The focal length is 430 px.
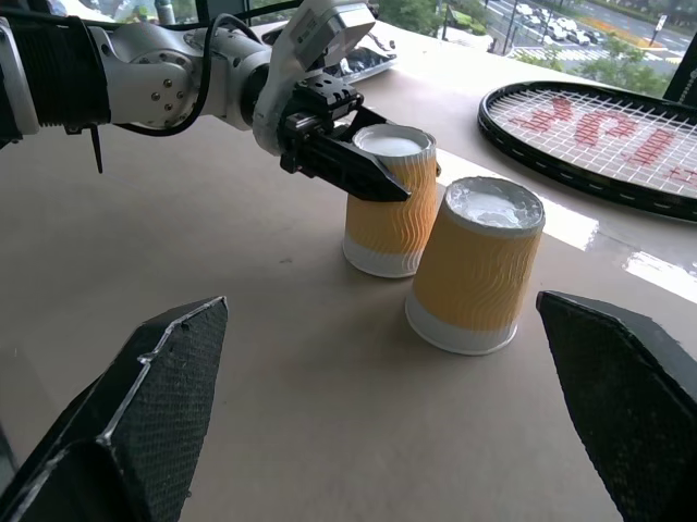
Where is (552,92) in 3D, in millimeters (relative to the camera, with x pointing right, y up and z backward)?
(269, 212, -544)

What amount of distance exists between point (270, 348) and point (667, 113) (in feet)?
1.870

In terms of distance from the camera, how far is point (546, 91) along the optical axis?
54.6cm

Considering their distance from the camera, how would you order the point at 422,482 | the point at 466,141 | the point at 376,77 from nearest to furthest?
1. the point at 422,482
2. the point at 466,141
3. the point at 376,77

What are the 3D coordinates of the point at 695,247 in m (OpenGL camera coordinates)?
(0.285, 0.009, -0.342)

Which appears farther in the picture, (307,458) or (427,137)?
(427,137)

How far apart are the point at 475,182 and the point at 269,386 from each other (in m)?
0.161

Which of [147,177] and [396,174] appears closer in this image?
[396,174]

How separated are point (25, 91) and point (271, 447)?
0.746 feet

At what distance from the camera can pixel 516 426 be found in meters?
0.221

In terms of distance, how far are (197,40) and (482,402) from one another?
0.944 ft

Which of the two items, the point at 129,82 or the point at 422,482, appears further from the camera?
the point at 129,82

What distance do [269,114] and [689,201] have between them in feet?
1.148

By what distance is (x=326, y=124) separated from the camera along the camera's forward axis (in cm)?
27.2

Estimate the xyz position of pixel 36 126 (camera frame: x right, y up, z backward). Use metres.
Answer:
(-0.173, 0.075, -0.243)

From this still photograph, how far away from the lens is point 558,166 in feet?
1.330

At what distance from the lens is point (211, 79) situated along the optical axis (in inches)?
11.21

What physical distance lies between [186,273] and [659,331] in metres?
0.285

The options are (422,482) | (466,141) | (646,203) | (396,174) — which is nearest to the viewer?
(422,482)

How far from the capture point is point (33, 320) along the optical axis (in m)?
0.267

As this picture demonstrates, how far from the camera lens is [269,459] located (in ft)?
0.682

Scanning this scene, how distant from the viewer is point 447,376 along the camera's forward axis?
0.245 m

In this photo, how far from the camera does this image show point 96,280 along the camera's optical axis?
29.5 centimetres
